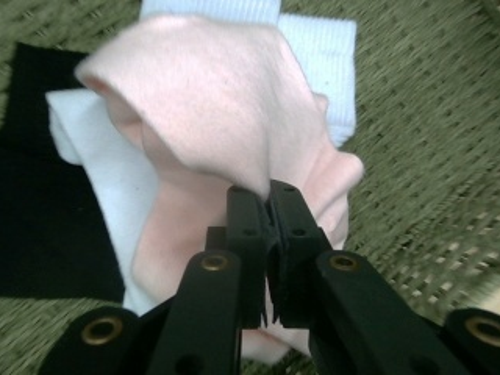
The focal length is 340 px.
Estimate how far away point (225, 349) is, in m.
0.05
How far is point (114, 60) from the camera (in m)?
0.10
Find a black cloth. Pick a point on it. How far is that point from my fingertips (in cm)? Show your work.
Where the fingertips would meet: at (257, 210), depth ~ 11.4 cm
Black cloth: at (3, 235), depth ~ 15.0 cm
Ahead = object depth - fingertip depth = 15.0 - 11.4 = 3.6 cm
Right of the fingertips ~ -11.0 cm
Down from the fingertips ~ 1.4 cm
Distance = sqrt(ahead**2 + right**2 + down**2) = sqrt(3.6**2 + (-11.0)**2 + 1.4**2) = 11.7 cm
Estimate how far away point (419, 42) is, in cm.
21.1
